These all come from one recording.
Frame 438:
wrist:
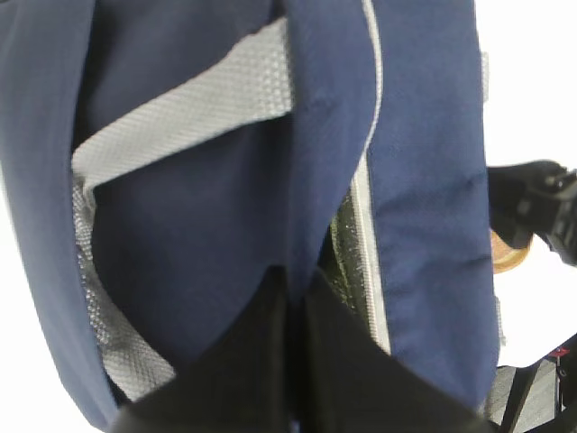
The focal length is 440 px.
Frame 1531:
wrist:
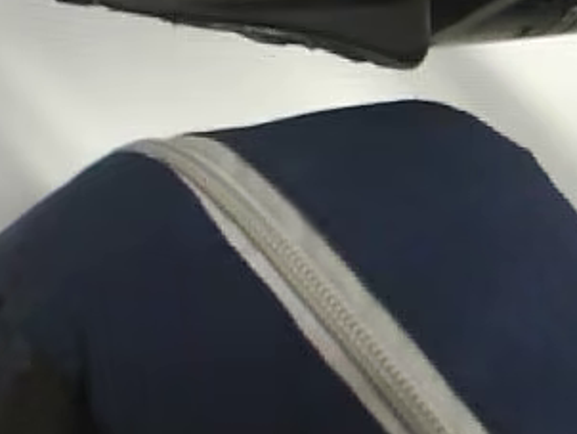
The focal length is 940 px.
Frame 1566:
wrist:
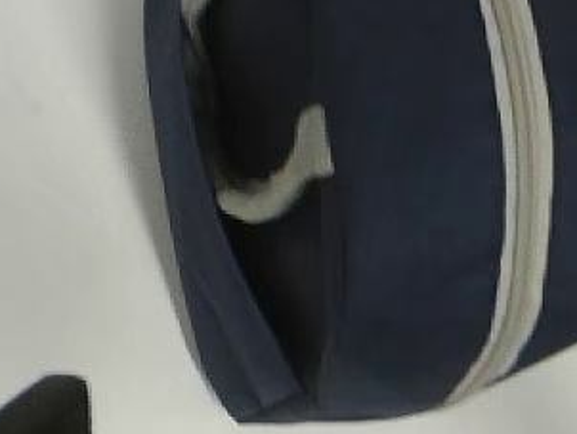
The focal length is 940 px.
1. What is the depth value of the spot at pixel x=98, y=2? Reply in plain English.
Close to 0.482 metres.
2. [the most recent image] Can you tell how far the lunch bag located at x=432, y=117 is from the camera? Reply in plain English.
Its depth is about 0.260 metres.
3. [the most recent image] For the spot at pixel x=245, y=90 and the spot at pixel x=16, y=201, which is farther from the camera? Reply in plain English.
The spot at pixel x=16, y=201 is further.
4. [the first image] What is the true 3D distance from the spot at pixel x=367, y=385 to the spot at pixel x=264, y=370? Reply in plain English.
My estimate is 0.016 metres.
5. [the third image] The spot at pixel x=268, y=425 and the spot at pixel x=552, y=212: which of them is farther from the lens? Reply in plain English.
The spot at pixel x=268, y=425 is the more distant one.
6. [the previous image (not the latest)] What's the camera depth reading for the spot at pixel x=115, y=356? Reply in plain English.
The spot at pixel x=115, y=356 sits about 0.124 metres away.
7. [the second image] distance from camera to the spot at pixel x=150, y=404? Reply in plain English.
I'd estimate 0.121 metres.
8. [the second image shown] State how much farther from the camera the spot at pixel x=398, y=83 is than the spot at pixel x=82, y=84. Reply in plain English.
0.065 metres behind.
